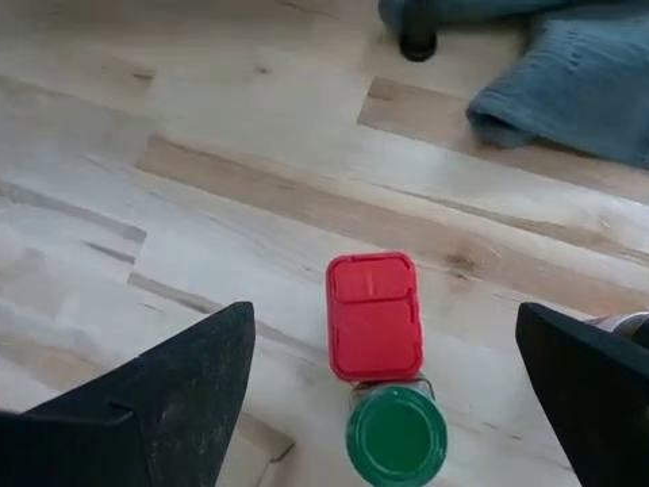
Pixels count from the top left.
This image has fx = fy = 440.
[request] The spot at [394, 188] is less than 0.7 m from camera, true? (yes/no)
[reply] yes
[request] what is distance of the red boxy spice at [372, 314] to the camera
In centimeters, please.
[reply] 22.7 cm
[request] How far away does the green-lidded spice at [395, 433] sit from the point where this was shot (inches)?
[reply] 7.4 in
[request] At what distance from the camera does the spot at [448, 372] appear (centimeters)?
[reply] 29.1 cm
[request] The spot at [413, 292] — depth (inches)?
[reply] 9.0 in
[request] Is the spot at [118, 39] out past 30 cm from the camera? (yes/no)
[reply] yes
